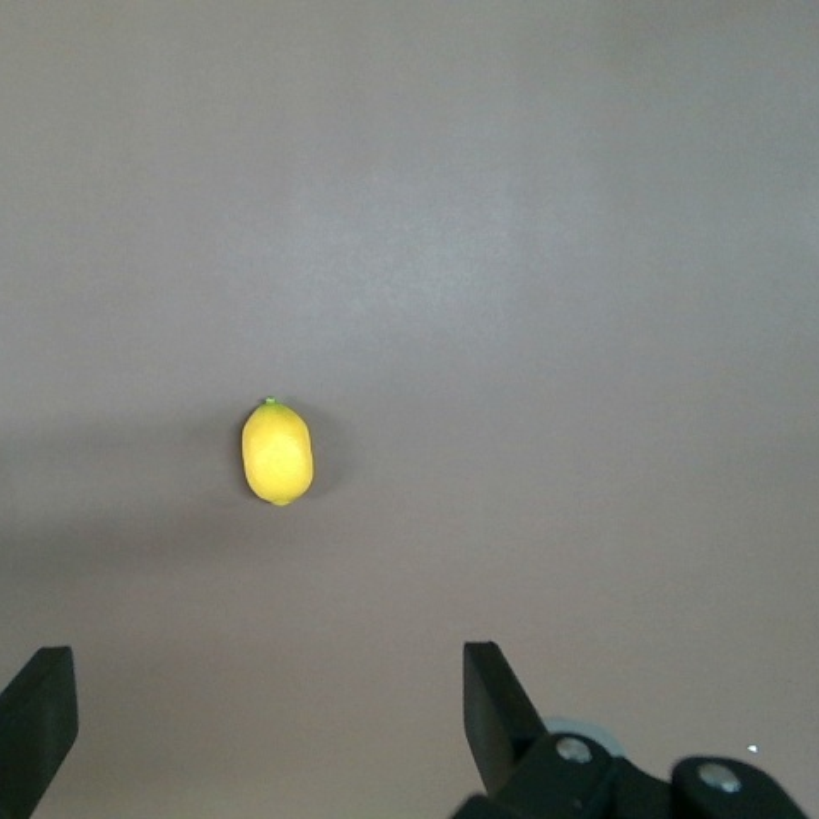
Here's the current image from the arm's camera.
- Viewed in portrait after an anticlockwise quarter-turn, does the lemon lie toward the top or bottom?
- bottom
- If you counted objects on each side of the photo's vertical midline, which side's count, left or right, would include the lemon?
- left
